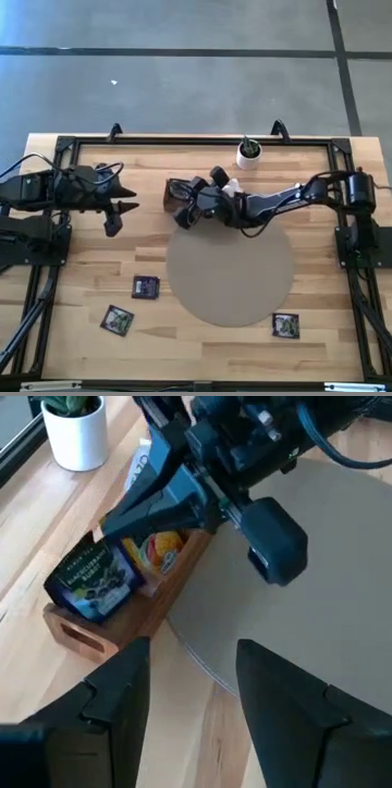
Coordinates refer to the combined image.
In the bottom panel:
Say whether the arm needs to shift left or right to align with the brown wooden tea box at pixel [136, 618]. left
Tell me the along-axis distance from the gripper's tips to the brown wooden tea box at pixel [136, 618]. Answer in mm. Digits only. 179
